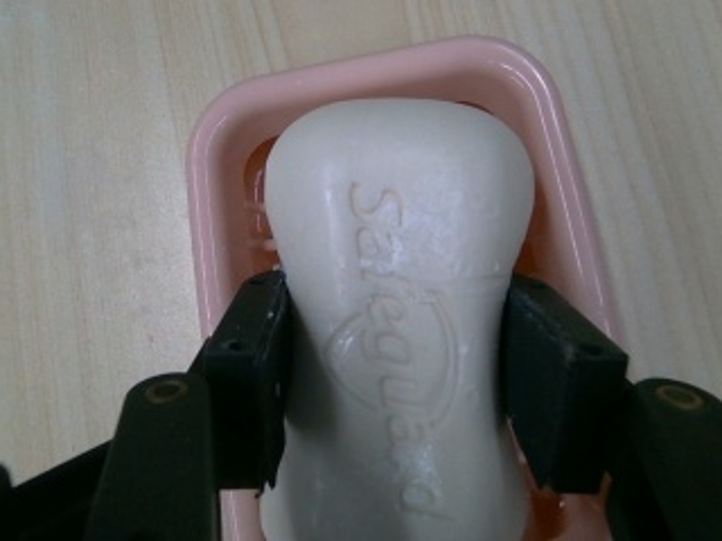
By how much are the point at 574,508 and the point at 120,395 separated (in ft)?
0.381

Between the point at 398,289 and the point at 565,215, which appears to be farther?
the point at 565,215

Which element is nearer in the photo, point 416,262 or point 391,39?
point 416,262

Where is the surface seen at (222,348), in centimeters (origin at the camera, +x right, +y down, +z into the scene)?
(-2.0, 1.1, 7.0)

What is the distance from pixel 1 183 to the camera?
0.146 metres

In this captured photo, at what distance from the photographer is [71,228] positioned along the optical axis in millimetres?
143

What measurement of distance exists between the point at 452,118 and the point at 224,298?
0.055 meters

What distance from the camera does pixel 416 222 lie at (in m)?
0.075

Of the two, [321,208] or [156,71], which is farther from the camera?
[156,71]

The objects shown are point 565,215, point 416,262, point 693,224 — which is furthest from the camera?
point 693,224

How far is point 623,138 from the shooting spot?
0.134 metres

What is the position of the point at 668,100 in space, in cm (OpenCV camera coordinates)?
(8.3, -4.6, 13.4)

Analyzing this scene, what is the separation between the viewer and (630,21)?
138 millimetres

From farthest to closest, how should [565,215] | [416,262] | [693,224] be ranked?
[693,224] → [565,215] → [416,262]

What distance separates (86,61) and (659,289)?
17.8cm

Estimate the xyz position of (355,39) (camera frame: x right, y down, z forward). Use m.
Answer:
(-0.002, -0.068, 0.143)

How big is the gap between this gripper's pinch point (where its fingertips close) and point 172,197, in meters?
0.073

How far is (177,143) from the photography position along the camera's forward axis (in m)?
0.144

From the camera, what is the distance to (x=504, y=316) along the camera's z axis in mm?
86

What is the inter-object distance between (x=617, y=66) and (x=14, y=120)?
180mm

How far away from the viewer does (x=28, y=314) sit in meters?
0.140

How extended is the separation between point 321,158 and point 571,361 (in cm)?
4.7

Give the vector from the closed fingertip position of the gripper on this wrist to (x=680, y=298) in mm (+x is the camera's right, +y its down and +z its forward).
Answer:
(77, -1, 15)

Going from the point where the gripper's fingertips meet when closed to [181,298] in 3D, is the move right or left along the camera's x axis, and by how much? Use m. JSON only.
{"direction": "left", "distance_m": 0.055}

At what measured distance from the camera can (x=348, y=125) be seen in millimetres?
79

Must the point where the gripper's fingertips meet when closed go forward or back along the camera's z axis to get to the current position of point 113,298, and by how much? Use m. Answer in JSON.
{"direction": "forward", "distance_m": 0.026}
